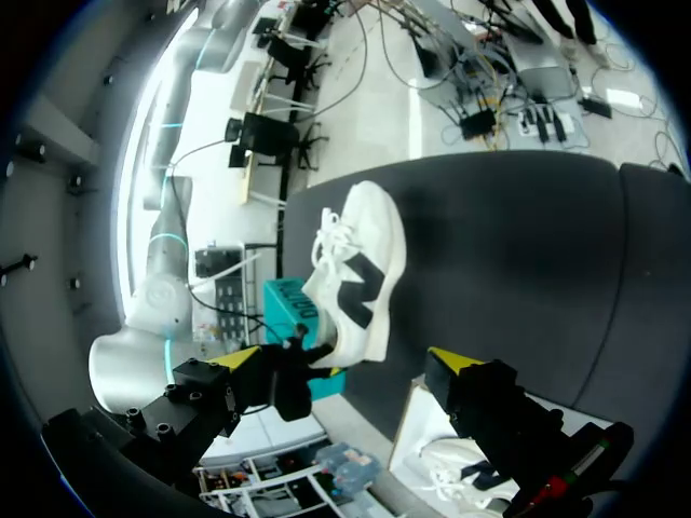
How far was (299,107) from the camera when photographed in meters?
2.603

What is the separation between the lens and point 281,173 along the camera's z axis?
10.401 ft

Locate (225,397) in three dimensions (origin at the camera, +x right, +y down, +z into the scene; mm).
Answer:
(-48, 52, 69)

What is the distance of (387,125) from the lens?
4.835 feet

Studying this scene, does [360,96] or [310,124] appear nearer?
[360,96]

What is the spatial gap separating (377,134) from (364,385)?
5.562ft

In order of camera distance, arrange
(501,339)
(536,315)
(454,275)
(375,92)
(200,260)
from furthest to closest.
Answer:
(200,260)
(375,92)
(454,275)
(501,339)
(536,315)

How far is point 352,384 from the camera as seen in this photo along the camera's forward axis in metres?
0.637

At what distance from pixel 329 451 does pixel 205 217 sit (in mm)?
3350

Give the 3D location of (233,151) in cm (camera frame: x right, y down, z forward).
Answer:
(-149.0, -150.0, 246.3)

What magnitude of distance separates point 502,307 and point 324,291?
0.272 metres

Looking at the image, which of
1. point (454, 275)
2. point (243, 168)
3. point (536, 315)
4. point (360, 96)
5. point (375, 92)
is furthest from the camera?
point (243, 168)

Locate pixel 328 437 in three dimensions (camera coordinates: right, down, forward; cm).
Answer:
(-25.6, 239.6, 250.9)

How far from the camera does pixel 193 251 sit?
102.28 inches

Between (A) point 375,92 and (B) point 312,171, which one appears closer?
(A) point 375,92

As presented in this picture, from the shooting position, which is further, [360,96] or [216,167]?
[216,167]

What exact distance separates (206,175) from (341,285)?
3.199 meters

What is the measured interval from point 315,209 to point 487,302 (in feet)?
2.127

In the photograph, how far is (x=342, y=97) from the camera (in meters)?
1.944

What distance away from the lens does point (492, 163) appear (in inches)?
11.11

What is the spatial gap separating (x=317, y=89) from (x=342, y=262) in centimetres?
324.4

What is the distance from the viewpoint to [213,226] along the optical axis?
2.716m

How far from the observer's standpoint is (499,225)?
28.8cm
